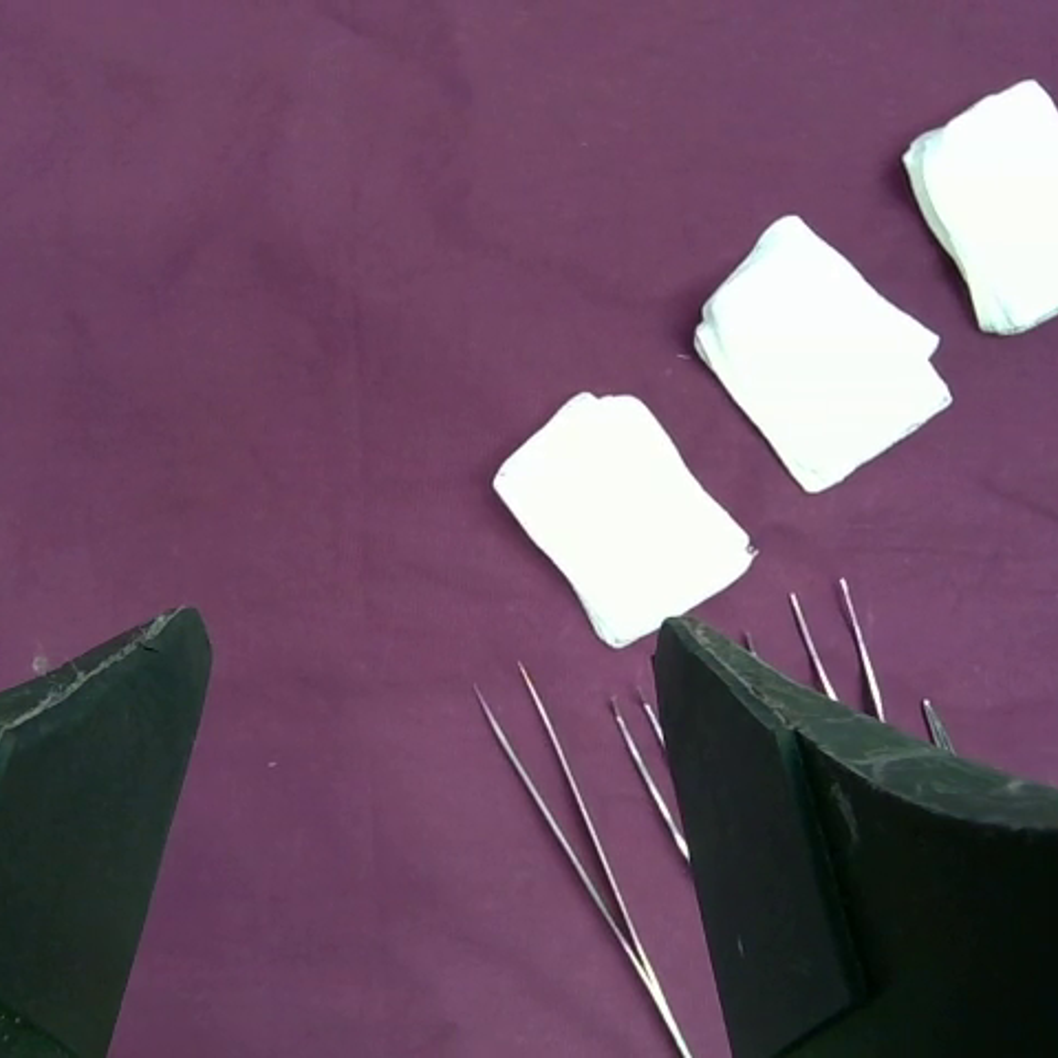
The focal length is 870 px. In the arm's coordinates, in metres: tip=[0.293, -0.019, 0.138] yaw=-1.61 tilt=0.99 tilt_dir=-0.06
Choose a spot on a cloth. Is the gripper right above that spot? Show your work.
Cloth: pixel (1015, 197)
Where the gripper would land: (429, 633)
Error right in the picture ≈ 0.185 m
Error up in the picture ≈ 0.137 m
Picture right, in the arm's axes = (cos(yaw), sin(yaw)) = (cos(-1.61), sin(-1.61)) = (-0.039, -0.999)
Picture up, in the arm's axes = (-sin(yaw), cos(yaw)) = (0.999, -0.039)
Move = error right × picture right + error up × picture up = 0.185 × (-0.039, -0.999) + 0.137 × (0.999, -0.039) = (0.130, -0.190) m
Target = tip + move = (0.293, -0.019) + (0.130, -0.190) = (0.423, -0.209) m
Distance to move = √(0.130² + (-0.190)²) = 0.230 m
Lined up (within 0.02 m)? 0.230 ≥ 0.02, so no
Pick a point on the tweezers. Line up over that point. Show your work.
Tweezers: pixel (618, 924)
Where the gripper would land: (429, 633)
Error right in the picture ≈ 0.060 m
Error up in the picture ≈ -0.090 m
Picture right, in the arm's axes = (cos(yaw), sin(yaw)) = (cos(-1.61), sin(-1.61)) = (-0.039, -0.999)
Picture up, in the arm's axes = (-sin(yaw), cos(yaw)) = (0.999, -0.039)
Move = error right × picture right + error up × picture up = 0.060 × (-0.039, -0.999) + (-0.090) × (0.999, -0.039) = (-0.092, -0.056) m
Target = tip + move = (0.293, -0.019) + (-0.092, -0.056) = (0.201, -0.075) m
Distance to move = √((-0.092)² + (-0.056)²) = 0.108 m
Lined up before the move (within 0.02 m)? 0.108 ≥ 0.02, so no
